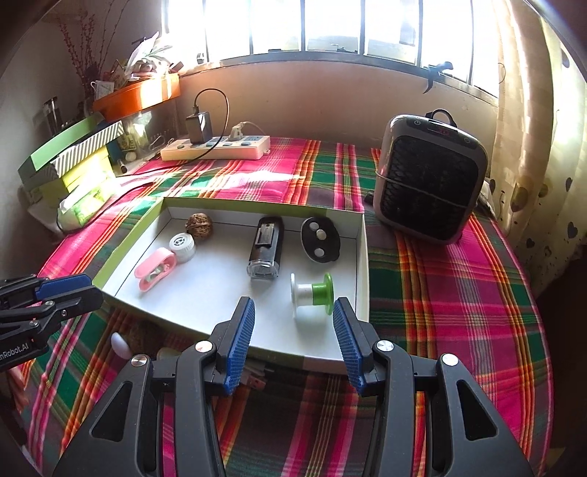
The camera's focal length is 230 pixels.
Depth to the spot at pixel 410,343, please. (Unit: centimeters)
~15.3 centimeters
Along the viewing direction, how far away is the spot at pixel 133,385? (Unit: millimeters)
~49 millimeters
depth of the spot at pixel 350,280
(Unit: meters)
~0.199 meters
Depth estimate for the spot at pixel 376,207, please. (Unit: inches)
~9.7 inches
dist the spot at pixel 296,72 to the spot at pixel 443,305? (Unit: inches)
~21.9 inches
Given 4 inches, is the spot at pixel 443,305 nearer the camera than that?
no
